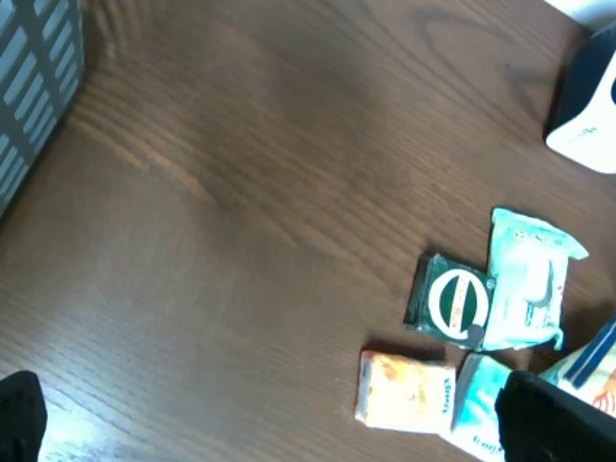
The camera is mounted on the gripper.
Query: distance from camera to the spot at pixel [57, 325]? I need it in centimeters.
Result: 32 centimeters
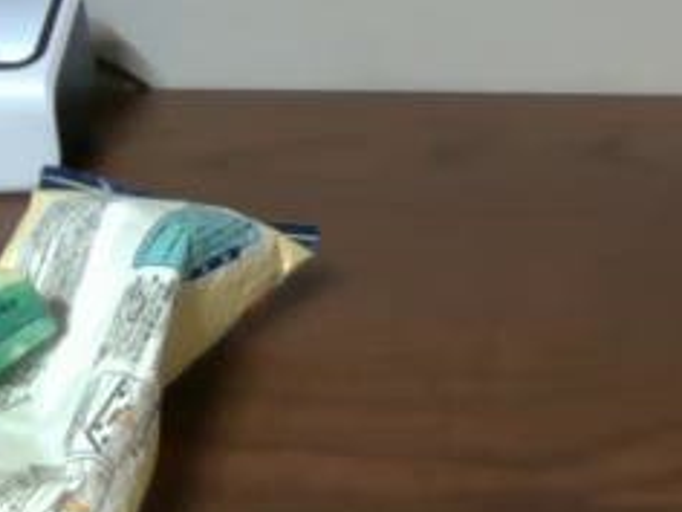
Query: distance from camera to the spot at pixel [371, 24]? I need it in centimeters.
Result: 58 centimeters
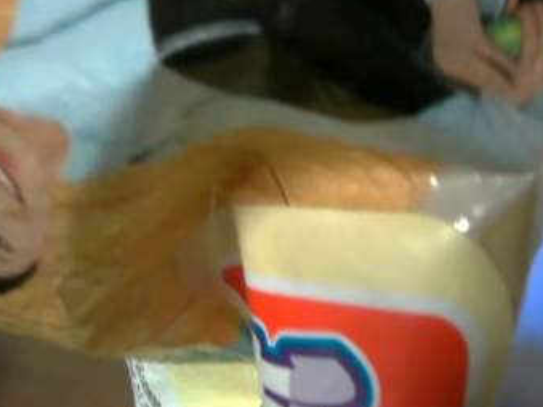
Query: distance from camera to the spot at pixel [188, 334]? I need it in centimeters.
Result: 8 centimeters
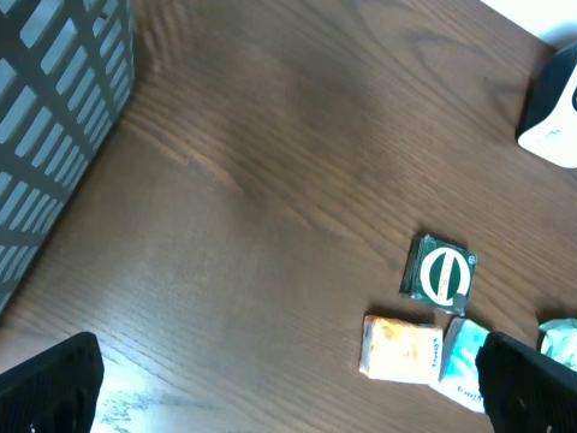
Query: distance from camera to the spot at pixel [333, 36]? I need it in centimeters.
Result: 42 centimeters
